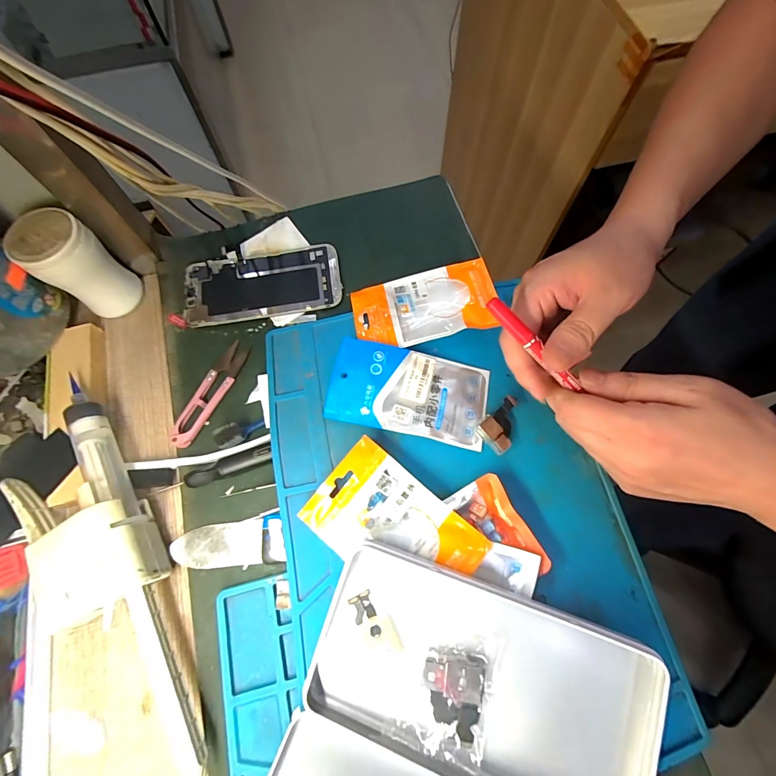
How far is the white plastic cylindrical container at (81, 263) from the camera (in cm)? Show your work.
Opposite edges: (15, 219), (138, 305)
True size ≈ 12.9 cm
Size in the image = sqrt((138 - 15)^2 + (305 - 219)^2) = 150 px
Focal length ≈ 370 px
Distance from the camera = focal length * true size / size in the image = 370 * 12.9 / 150 = 31.8 cm
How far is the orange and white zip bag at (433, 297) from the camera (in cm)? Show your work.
Opposite edges: (354, 326), (497, 292)
True size ≈ 12.6 cm
Size in the image = sqrt((497 - 354)^2 + (326 - 292)^2) = 147 px
Distance from the camera = focal length * true size / size in the image = 370 * 12.6 / 147 = 31.7 cm
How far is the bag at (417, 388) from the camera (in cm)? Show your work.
Opposite edges: (330, 378), (486, 412)
True size ≈ 12.7 cm
Size in the image = sqrt((486 - 330)^2 + (412 - 378)^2) = 160 px
Distance from the camera = focal length * true size / size in the image = 370 * 12.7 / 160 = 29.4 cm
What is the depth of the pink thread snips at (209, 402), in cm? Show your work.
Opposite edges: (247, 348), (177, 449)
True size ≈ 10.3 cm
Size in the image = sqrt((247 - 177)^2 + (449 - 348)^2) = 123 px
Distance from the camera = focal length * true size / size in the image = 370 * 10.3 / 123 = 31.0 cm
